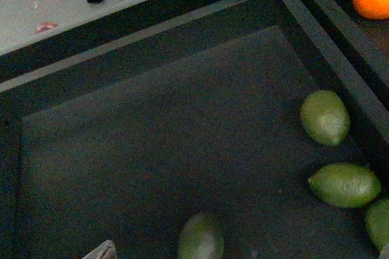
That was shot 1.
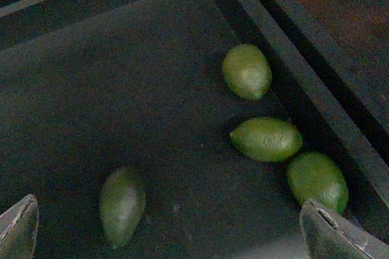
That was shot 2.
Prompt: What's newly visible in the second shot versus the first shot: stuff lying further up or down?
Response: down

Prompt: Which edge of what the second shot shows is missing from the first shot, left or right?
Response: right

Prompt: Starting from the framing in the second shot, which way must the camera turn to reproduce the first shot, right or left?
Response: left

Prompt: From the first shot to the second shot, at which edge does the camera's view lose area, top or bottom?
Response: top

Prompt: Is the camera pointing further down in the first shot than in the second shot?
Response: no

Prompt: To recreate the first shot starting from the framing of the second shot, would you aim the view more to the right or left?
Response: left

